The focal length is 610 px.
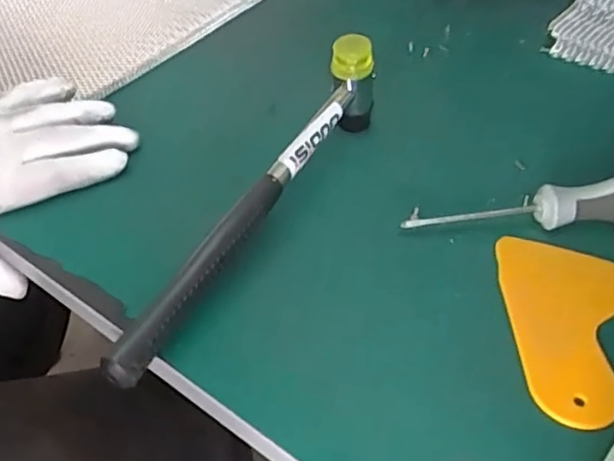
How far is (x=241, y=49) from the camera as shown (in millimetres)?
506

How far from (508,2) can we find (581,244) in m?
0.287

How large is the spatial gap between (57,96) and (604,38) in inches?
15.26

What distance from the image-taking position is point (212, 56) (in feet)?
1.617

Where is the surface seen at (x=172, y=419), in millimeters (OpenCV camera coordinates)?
(-104, 146, 466)

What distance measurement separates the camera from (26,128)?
1.198ft

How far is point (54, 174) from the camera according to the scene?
13.93 inches

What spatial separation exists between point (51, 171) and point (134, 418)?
0.679ft

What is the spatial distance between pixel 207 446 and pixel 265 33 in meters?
0.346

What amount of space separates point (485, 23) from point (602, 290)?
11.23 inches

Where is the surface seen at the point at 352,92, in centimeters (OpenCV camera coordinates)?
(2.8, -8.6, 37.8)

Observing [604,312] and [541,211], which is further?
[541,211]

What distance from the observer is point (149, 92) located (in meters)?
0.464

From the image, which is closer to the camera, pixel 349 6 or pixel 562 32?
pixel 562 32

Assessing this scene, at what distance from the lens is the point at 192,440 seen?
456mm

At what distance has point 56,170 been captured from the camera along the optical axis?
13.97 inches

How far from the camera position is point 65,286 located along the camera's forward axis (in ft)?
1.028

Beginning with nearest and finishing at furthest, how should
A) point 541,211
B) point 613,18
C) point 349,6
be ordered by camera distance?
point 541,211 < point 613,18 < point 349,6

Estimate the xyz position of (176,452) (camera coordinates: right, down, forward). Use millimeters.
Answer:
(-96, 163, 443)

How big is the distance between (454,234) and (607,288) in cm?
7.8

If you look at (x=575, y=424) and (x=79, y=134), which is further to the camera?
(x=79, y=134)

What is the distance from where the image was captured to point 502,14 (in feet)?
1.688

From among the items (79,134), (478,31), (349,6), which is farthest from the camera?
(349,6)
